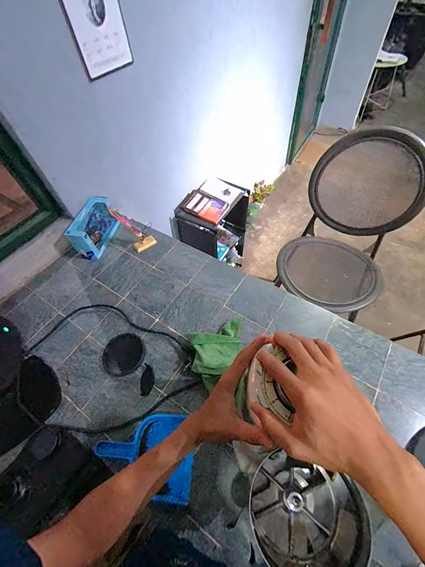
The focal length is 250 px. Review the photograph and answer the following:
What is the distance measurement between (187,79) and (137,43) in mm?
404

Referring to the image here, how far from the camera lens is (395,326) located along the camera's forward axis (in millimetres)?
1689

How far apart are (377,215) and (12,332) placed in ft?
4.530

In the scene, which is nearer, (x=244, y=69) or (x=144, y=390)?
(x=144, y=390)

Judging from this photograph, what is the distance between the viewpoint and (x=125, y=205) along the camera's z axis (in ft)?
5.113

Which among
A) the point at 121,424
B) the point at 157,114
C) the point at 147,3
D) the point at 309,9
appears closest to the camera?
the point at 121,424

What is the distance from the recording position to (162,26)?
3.257ft

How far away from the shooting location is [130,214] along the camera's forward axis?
164.2 cm

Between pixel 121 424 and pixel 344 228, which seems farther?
pixel 344 228

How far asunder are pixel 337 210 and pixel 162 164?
1.072 metres

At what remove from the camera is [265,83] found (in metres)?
1.792

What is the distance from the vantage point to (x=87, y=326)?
77.9 centimetres

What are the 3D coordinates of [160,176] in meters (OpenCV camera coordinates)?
(-0.338, -0.694, 1.610)

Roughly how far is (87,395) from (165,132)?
4.504ft

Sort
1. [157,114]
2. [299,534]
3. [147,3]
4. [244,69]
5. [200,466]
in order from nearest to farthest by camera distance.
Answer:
[299,534] < [200,466] < [147,3] < [157,114] < [244,69]

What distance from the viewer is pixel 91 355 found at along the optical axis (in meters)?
0.728

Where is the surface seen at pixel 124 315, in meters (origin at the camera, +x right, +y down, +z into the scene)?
(-0.279, 0.101, 0.791)

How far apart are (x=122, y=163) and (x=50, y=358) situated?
3.493 feet

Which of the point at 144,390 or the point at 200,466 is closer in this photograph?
the point at 200,466

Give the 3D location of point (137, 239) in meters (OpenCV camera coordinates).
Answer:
(-0.293, -0.171, 0.969)

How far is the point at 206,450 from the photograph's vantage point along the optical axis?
0.570 metres

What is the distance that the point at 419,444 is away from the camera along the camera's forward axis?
1.131 ft

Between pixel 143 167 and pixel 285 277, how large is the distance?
3.488ft
